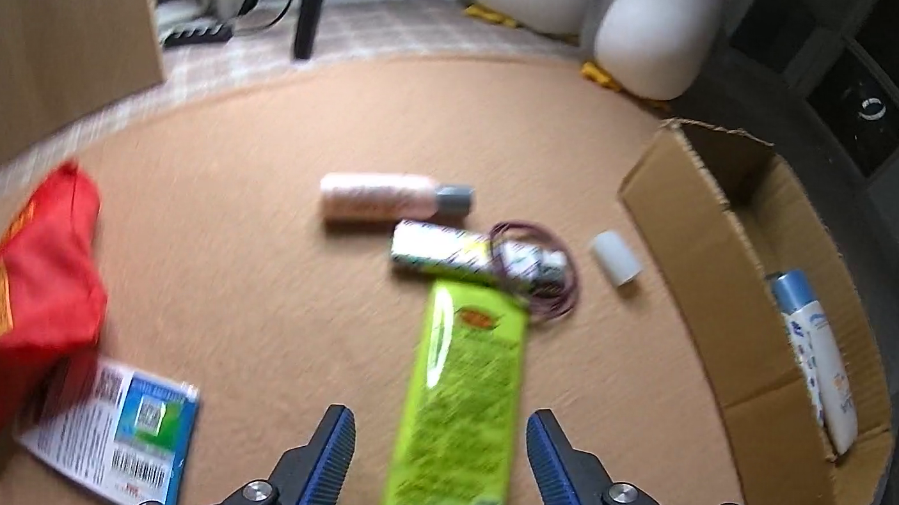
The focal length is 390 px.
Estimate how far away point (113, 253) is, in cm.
14.9
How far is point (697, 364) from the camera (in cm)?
18.6
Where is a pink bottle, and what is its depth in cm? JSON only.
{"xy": [365, 196], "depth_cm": 17.0}
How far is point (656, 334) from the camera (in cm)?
18.9
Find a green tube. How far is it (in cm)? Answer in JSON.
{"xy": [443, 502], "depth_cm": 12.3}
